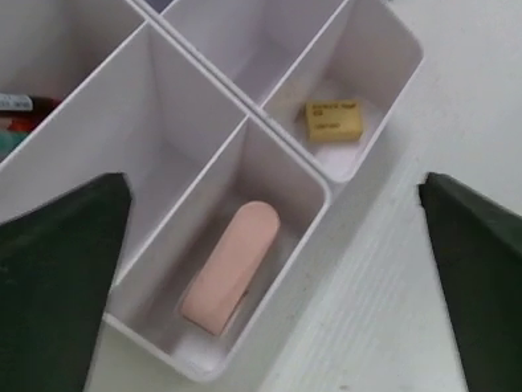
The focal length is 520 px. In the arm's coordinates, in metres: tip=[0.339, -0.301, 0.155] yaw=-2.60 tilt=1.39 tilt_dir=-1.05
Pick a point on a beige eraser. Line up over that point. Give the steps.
Beige eraser: at (216, 292)
Where the gripper would land: (256, 267)
Error right in the image ≈ -0.017 m
Error up in the image ≈ -0.011 m
Image right, in the arm's axes = (cos(yaw), sin(yaw)) = (cos(-2.60), sin(-2.60)) = (-0.857, -0.516)
Image up, in the arm's axes = (-sin(yaw), cos(yaw)) = (0.516, -0.857)
Move = error right × image right + error up × image up = -0.017 × (-0.857, -0.516) + (-0.011) × (0.516, -0.857) = (0.009, 0.018) m
New position = tip + move = (0.339, -0.301) + (0.009, 0.018) = (0.348, -0.283) m
Length of the move = √(0.009² + 0.018²) = 0.02012 m
Lined up before moving (within 0.02 m)? 0.02012 ≥ 0.02, so no
